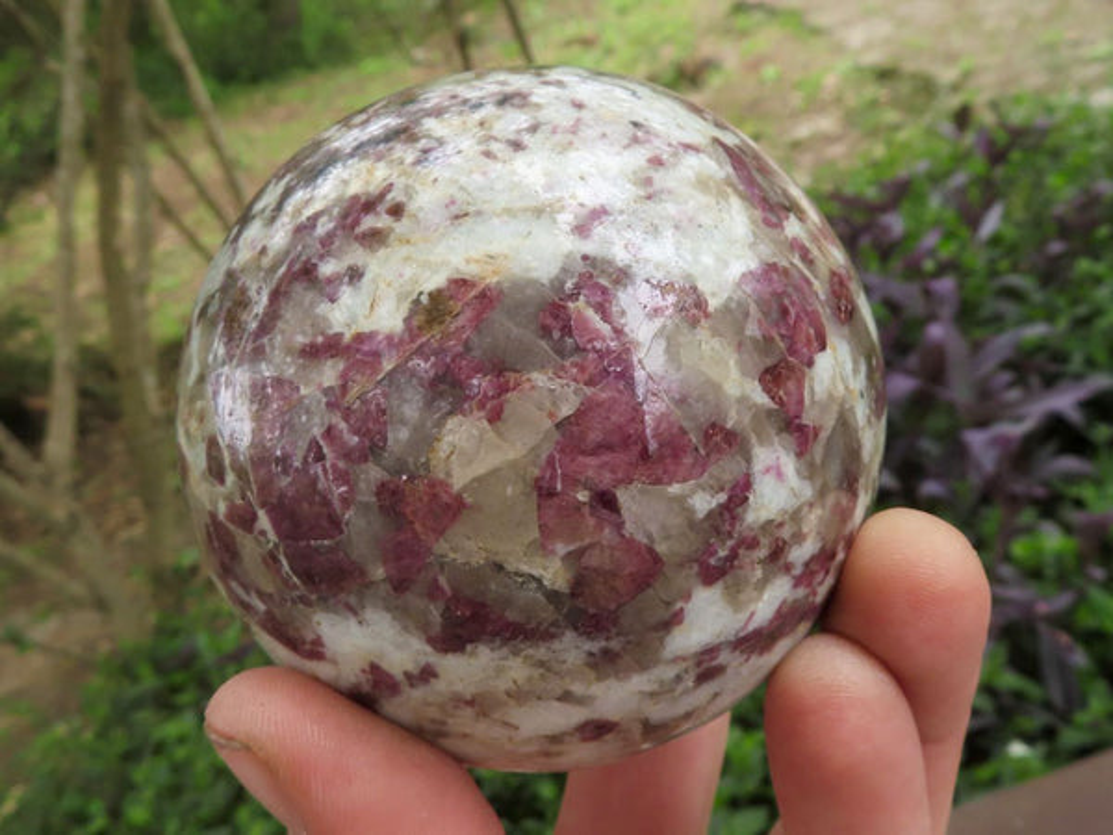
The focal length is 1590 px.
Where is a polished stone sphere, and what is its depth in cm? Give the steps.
Location: (529, 414)
Endpoints: (184, 359), (874, 470)
Span in pixels = sqrt((874 - 184)^2 + (470 - 359)^2) = 699 px
Physical span: about 7.4 cm
Distance = focal length * physical span / span in pixels = 1590 * 7.4 / 699 = 16.8 cm
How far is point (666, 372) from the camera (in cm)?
16.4
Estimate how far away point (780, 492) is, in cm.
16.9
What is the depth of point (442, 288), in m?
0.165
